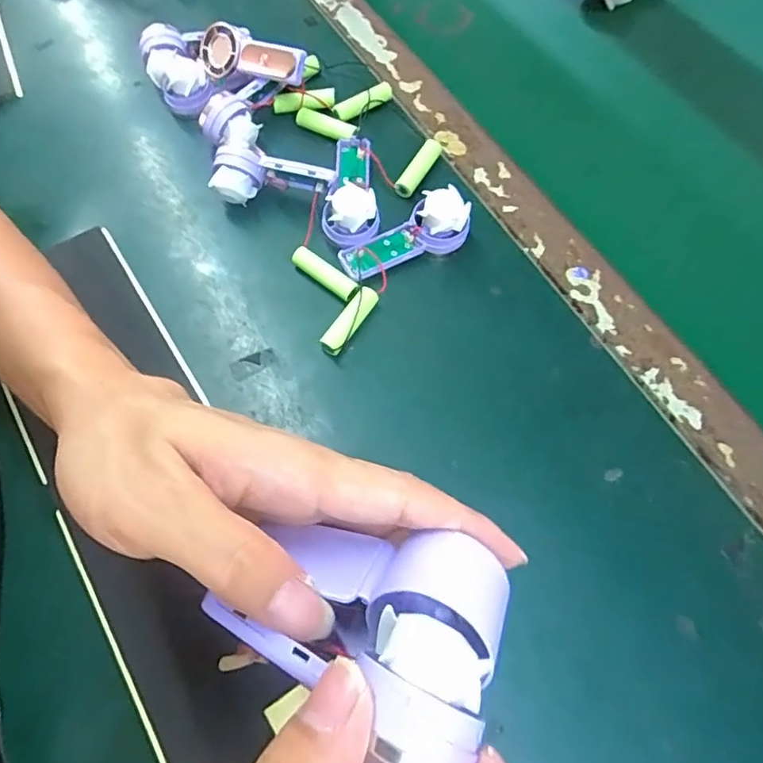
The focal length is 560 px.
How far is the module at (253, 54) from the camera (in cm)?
43.1
